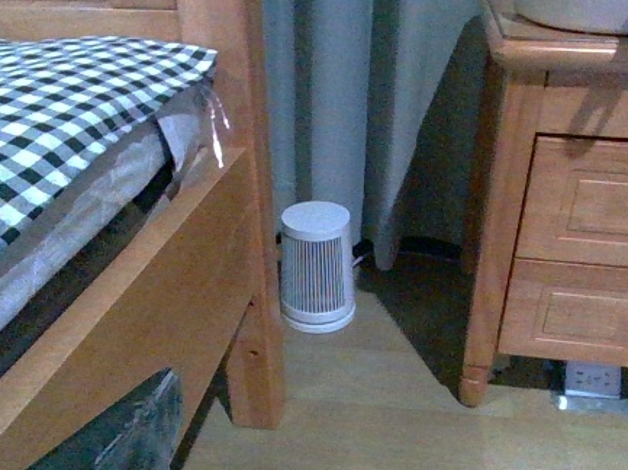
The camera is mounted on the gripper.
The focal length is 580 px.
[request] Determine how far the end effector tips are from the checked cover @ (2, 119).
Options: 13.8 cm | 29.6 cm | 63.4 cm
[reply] 29.6 cm
